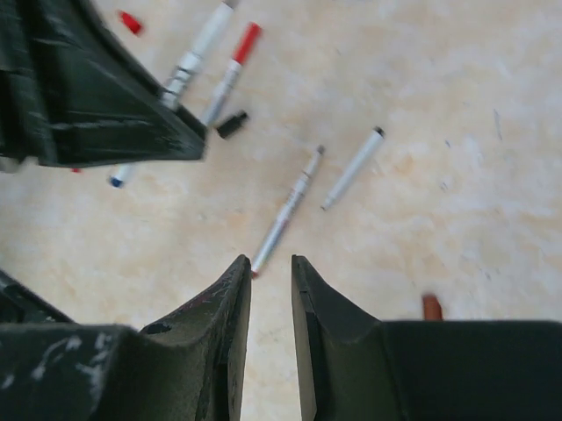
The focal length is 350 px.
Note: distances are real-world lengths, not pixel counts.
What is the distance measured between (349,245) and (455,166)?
0.351ft

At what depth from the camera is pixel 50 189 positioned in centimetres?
41.4

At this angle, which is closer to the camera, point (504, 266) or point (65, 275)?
point (504, 266)

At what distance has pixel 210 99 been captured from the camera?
1.174 ft

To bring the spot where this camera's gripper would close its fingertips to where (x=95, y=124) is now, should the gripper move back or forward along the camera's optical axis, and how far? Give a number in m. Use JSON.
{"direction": "forward", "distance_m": 0.026}

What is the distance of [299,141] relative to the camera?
322 millimetres

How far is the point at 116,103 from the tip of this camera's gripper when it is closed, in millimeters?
113

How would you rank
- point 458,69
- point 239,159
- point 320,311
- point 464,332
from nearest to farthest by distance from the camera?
point 464,332
point 320,311
point 458,69
point 239,159

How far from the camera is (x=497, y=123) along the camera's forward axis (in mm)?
272

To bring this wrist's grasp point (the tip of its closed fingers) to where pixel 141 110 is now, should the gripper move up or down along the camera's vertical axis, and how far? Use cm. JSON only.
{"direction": "up", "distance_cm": 7.4}

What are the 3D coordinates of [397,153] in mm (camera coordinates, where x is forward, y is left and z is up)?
(293, -99, 51)

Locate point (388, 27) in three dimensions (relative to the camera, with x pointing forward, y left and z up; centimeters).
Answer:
(30.9, -9.8, 16.8)

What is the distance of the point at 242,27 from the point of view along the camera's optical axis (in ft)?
1.170

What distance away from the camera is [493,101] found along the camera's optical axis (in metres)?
0.275

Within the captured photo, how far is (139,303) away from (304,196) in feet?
0.671

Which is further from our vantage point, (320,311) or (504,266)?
(504,266)

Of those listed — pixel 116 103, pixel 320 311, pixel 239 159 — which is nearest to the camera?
pixel 320 311

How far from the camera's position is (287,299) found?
307 mm

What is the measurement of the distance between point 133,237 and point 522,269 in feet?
1.175

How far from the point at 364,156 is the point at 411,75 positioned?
0.083 metres

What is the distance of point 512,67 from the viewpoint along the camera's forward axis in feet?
0.896

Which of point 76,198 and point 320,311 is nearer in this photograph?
point 320,311

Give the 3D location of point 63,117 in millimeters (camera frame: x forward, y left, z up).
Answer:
(168, 107, 48)

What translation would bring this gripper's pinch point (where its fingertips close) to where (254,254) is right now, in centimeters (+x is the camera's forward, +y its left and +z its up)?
(17.3, 2.1, -1.9)

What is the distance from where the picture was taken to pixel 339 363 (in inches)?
1.83

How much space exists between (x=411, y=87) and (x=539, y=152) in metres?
0.111

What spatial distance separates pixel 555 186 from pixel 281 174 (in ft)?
0.712
